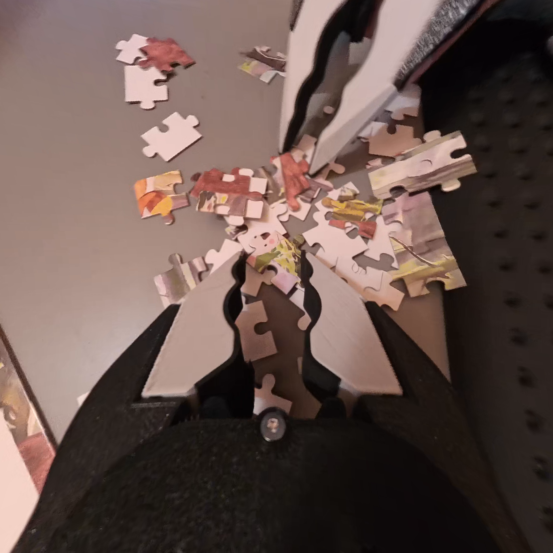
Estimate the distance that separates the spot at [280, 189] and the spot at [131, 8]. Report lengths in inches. about 8.9 inches
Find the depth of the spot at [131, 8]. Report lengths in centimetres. about 20.9 centimetres
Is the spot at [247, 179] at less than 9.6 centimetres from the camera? no
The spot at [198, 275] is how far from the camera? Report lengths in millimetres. about 155 millimetres
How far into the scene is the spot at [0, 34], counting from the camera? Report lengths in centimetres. about 19.9 centimetres
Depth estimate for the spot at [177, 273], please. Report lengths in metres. about 0.155 metres
